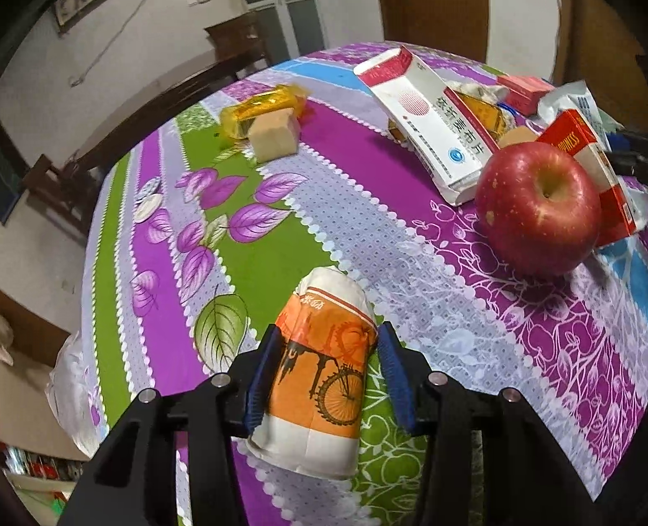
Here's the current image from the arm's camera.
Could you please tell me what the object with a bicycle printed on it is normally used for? Holding drinks.
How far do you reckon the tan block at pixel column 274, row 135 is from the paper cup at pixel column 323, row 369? The estimated distance from the paper cup at pixel column 323, row 369 to the tan block at pixel column 274, row 135 is 19.0 cm.
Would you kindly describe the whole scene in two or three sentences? A round table is covered with a purple, green and white striped tablecloth decorated with leaves and lace patterns. On it are a crumpled orange and white cup between two gripper fingers, a red apple, a tan block, a shiny yellow wrapper and a cluster of boxes and packets. Wooden chairs and a pale floor can be seen behind the table.
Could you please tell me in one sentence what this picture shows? A black two-fingered gripper is positioned around a crumpled paper cup on a table covered with a colourful patterned cloth, with an apple and some packaging further back.
